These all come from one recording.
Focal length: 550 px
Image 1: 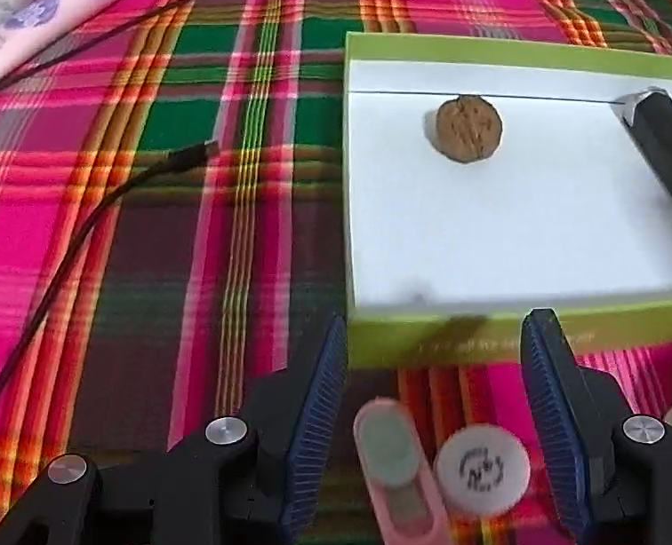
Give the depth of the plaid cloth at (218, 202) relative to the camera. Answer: 22 cm
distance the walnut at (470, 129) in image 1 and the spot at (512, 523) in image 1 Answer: 15 cm
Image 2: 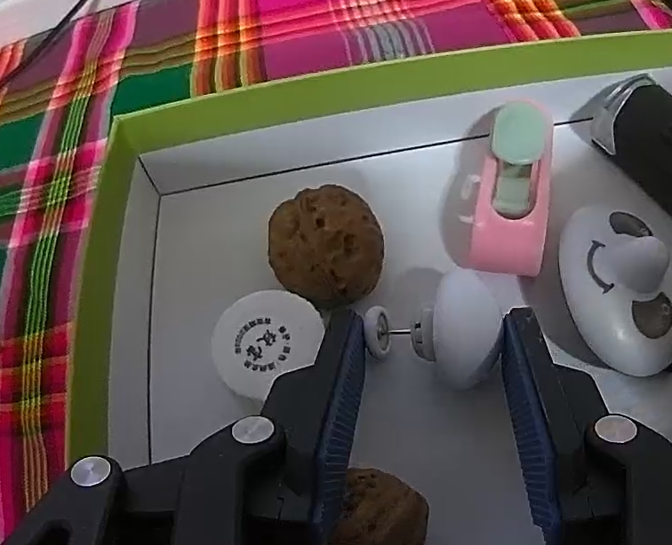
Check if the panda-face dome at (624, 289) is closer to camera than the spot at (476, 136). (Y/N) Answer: Y
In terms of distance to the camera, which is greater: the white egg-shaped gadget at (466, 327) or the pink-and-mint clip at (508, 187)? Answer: the pink-and-mint clip
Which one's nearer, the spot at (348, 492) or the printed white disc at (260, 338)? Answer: the spot at (348, 492)
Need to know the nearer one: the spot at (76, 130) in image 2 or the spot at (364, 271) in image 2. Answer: the spot at (364, 271) in image 2
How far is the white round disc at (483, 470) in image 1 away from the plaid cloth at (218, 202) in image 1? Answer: 15 cm
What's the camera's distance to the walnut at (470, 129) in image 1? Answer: 22 cm
